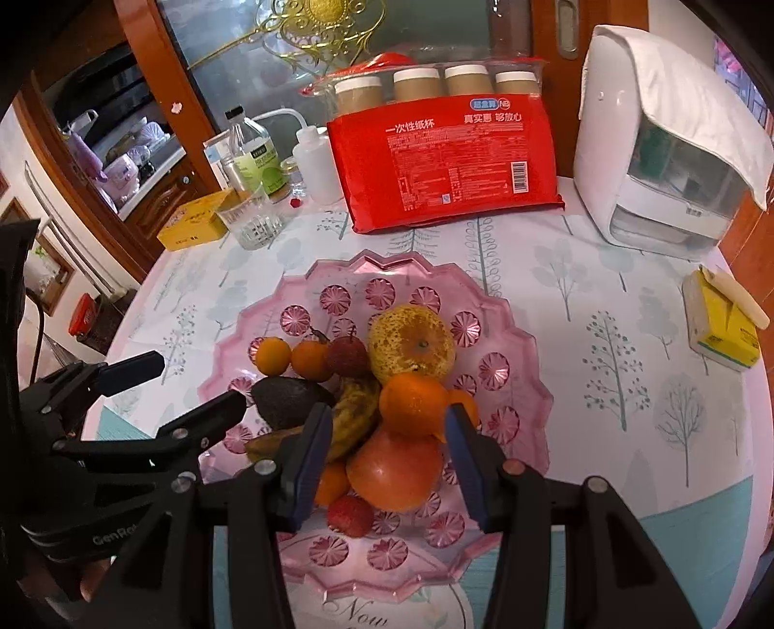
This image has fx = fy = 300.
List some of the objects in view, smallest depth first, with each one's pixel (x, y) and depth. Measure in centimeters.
- orange fruit: [412, 404]; 16.9 cm
- orange fruit: [393, 471]; 17.5 cm
- orange fruit: [334, 484]; 19.2 cm
- banana: [354, 414]; 19.9 cm
- orange fruit: [463, 397]; 20.1 cm
- yellow pear: [404, 338]; 20.7 cm
- dark avocado: [284, 403]; 21.5 cm
- pink plastic fruit tray: [497, 361]; 21.5 cm
- orange fruit: [307, 358]; 23.7 cm
- orange fruit: [272, 357]; 23.9 cm
- red paper cup package: [424, 144]; 28.1 cm
- white pump bottle: [313, 154]; 36.5 cm
- clear drinking glass: [254, 222]; 38.3 cm
- yellow tissue box: [196, 221]; 43.0 cm

